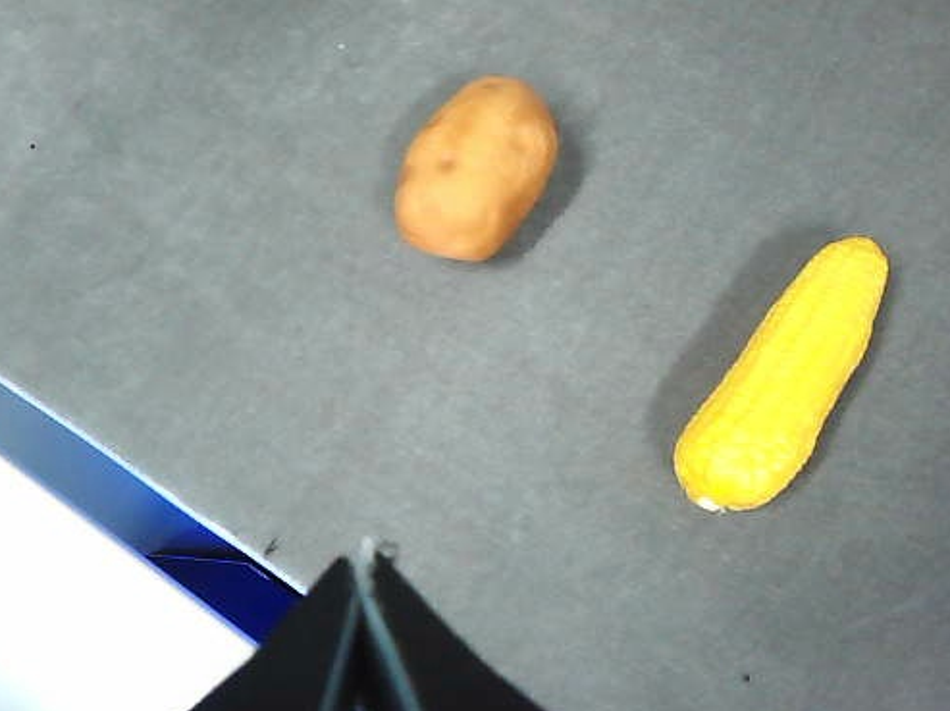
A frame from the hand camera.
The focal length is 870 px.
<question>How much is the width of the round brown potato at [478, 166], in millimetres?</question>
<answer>63 millimetres</answer>
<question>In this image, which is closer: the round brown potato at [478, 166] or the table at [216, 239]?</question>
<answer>The round brown potato</answer>
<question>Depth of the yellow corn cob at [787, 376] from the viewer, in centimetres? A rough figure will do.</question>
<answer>34 centimetres</answer>
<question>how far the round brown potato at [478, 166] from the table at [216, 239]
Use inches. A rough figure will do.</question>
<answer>6 inches</answer>
